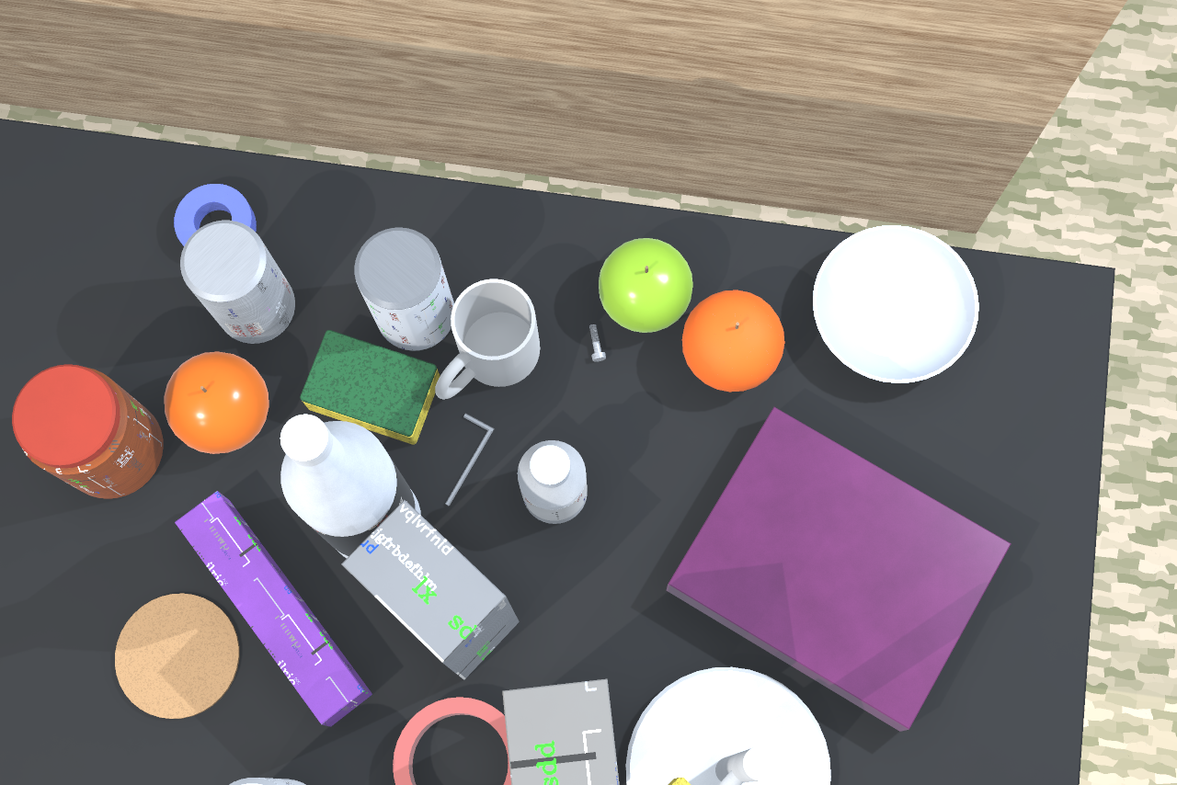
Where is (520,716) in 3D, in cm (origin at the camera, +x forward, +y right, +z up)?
(101.9, -4.4, -20.9)

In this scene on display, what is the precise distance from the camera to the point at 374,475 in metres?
1.076

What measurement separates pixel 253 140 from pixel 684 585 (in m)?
1.122

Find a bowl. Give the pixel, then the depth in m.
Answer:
(896, 303), 1.310 m

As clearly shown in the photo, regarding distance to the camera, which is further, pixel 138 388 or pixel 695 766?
pixel 138 388

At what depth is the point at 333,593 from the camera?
126.1cm

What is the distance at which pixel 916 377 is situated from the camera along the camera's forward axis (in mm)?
1262

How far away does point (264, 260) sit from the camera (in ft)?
3.954

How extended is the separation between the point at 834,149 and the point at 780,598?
791 mm

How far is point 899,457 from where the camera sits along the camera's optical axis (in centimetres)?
128.2

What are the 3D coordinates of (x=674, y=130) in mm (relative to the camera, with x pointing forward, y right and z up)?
(1868, 102, 311)

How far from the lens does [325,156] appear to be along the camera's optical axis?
2.081 m

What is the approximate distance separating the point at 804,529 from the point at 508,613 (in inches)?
9.54

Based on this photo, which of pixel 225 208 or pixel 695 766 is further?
pixel 225 208

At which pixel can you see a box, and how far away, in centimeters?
(839, 569), 121.9 centimeters

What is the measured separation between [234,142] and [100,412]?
3.232 ft

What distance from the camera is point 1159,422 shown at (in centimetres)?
197.7

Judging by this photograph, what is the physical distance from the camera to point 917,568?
1.219 m

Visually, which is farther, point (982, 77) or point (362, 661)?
point (982, 77)
